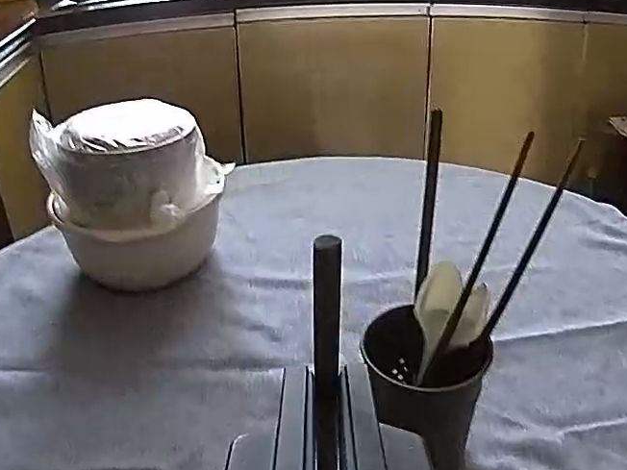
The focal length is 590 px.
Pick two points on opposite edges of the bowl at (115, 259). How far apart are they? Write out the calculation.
Actual size ~ 14.5 cm
Edges: (67, 244), (215, 239)
Apparent size = sqrt((215 - 67)**2 + (244 - 239)**2) = 148 px
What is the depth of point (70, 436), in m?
0.402
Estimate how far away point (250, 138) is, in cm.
128.9
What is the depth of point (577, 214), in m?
0.678
